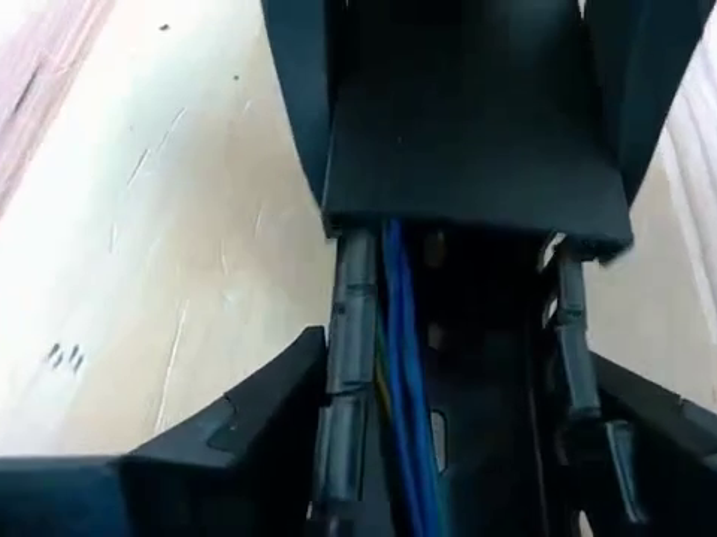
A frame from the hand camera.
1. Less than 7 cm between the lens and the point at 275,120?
no
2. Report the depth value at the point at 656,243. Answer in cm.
11.4 cm
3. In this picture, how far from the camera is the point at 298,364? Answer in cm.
8.9 cm
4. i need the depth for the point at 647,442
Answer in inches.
2.5 in
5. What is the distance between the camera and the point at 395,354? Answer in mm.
77 mm
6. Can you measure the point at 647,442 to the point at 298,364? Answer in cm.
5.8 cm
